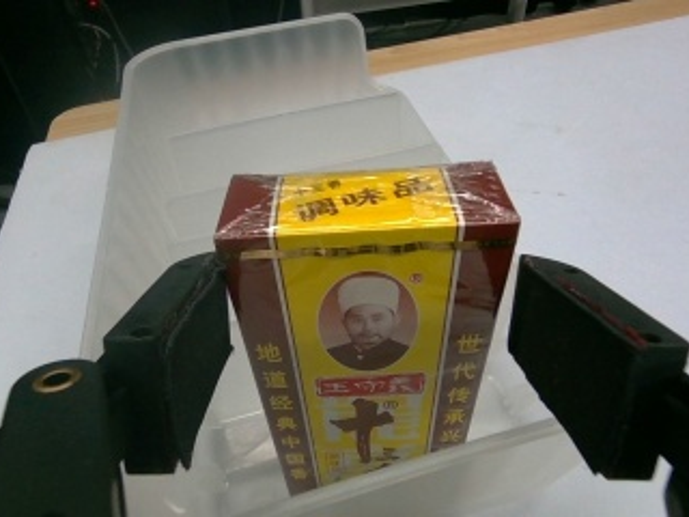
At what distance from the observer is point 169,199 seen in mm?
215

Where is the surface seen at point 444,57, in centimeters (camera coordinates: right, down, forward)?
(9.3, -18.7, 43.7)

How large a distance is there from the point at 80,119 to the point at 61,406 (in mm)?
431

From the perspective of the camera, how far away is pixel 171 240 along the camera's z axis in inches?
8.13

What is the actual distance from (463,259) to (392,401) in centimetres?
4.1

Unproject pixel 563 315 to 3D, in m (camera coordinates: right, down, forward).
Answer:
(0.038, 0.010, 0.083)

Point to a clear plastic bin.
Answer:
(225, 98)

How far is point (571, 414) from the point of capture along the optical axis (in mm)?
81

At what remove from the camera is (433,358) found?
0.100m

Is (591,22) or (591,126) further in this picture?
(591,22)

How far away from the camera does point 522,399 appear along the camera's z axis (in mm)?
189

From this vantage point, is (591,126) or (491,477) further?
(591,126)

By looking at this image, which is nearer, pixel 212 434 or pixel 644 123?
pixel 212 434

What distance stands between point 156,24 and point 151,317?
1.689 meters

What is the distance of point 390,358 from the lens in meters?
0.100

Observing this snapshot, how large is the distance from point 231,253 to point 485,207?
4.8 cm

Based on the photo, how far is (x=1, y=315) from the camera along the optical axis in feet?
0.789

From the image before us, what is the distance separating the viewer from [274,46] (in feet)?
0.823
